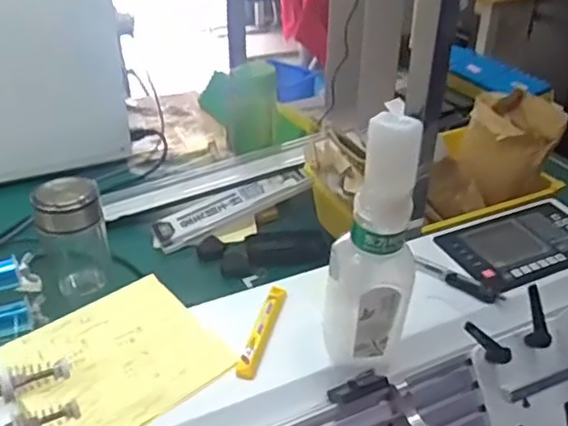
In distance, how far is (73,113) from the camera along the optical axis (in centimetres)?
95.0

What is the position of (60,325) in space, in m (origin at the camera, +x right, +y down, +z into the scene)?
(-0.188, 0.095, 0.510)

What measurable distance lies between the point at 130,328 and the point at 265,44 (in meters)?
2.474

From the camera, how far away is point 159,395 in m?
0.461

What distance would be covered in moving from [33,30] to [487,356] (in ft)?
2.464

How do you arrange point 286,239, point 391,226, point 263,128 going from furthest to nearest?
point 263,128
point 286,239
point 391,226

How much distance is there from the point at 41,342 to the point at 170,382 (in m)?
0.115

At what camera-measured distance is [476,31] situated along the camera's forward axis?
2266 mm

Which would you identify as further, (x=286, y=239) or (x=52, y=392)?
(x=286, y=239)

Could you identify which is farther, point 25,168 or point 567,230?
point 25,168

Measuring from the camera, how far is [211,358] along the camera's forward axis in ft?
1.600

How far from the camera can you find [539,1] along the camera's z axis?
6.749 ft

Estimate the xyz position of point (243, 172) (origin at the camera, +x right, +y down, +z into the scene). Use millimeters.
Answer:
(-63, -63, 932)

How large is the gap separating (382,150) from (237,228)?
19.22 inches

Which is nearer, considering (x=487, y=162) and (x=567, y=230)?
(x=567, y=230)

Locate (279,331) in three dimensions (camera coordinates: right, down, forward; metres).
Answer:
(-0.004, 0.101, 0.513)

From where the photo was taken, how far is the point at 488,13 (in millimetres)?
2203

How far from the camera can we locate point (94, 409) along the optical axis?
1.461 ft

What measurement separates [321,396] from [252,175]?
0.496 metres

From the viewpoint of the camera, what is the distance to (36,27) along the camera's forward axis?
2.868 ft

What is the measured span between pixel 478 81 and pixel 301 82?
1.179ft

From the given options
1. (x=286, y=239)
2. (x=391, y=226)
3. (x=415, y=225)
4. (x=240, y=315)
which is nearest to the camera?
(x=391, y=226)

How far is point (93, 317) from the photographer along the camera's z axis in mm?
516
